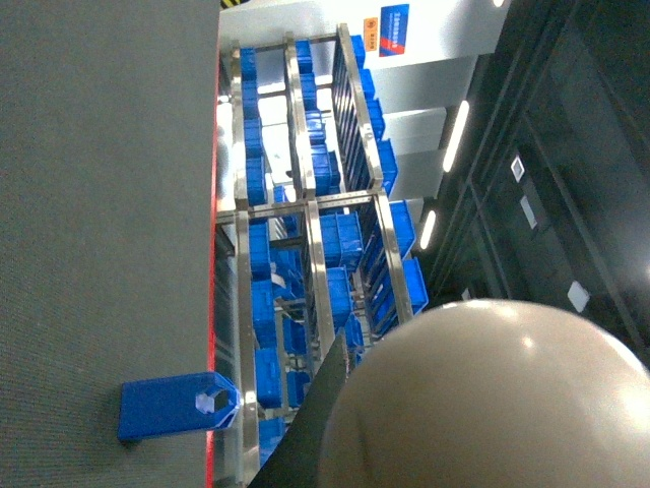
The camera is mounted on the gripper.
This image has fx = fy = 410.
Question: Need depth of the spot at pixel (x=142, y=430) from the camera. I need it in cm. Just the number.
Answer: 32.7

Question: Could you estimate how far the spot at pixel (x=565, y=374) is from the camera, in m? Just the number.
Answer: 0.069

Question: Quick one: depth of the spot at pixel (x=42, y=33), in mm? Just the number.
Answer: 315

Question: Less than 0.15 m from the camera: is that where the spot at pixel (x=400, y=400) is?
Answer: Yep.

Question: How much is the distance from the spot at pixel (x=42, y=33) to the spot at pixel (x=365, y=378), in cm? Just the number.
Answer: 38.5

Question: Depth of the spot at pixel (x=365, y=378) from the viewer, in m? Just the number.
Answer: 0.081

